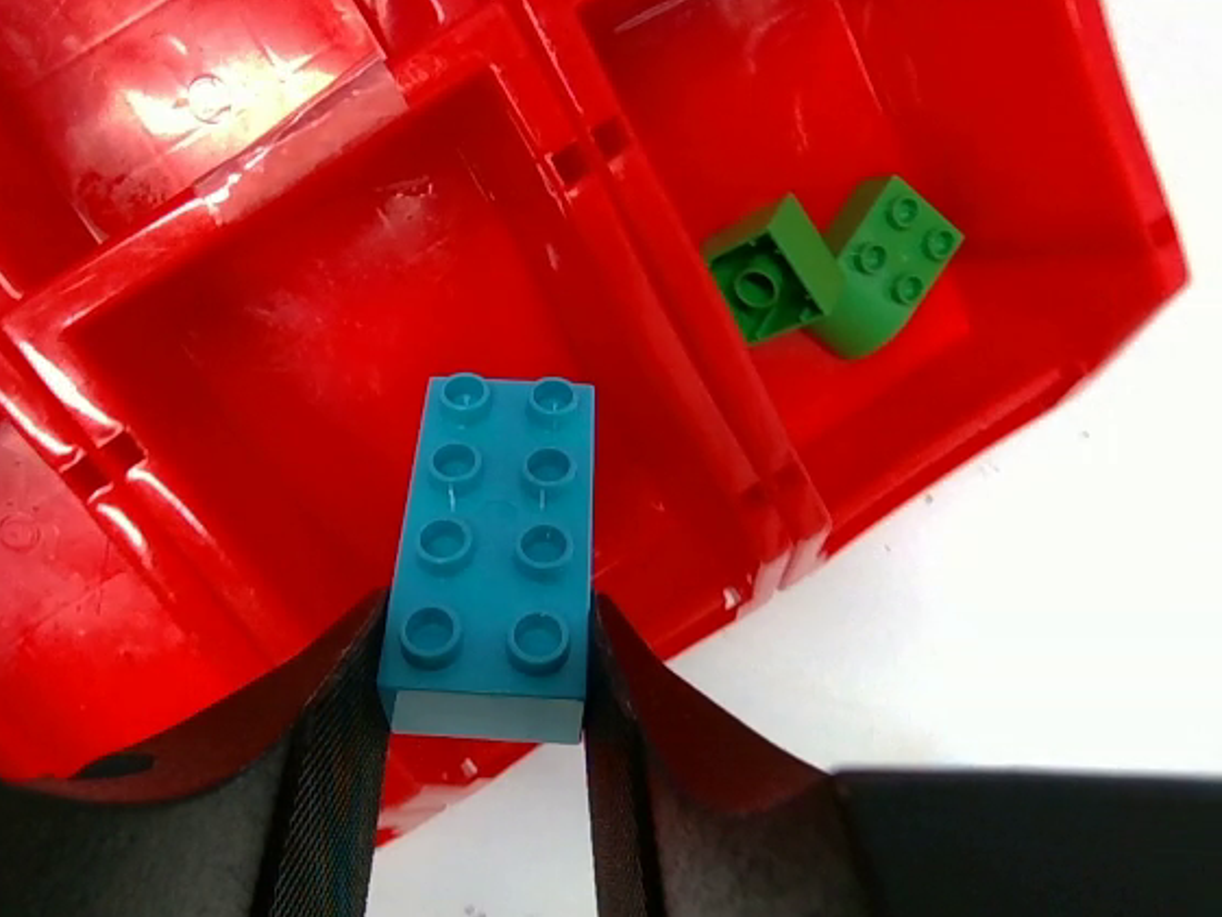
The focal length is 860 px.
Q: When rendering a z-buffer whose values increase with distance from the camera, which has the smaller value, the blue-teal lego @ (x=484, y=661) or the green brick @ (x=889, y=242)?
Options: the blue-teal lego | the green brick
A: the blue-teal lego
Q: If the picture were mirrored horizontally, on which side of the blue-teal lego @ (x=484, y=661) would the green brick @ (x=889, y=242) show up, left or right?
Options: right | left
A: left
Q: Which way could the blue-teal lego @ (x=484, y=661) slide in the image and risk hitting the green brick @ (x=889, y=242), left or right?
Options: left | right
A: right
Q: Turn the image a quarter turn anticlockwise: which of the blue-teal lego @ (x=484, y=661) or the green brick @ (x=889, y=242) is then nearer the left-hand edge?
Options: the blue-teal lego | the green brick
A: the green brick
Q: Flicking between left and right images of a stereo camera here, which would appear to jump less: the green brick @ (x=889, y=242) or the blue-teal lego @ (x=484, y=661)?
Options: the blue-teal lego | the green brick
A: the green brick
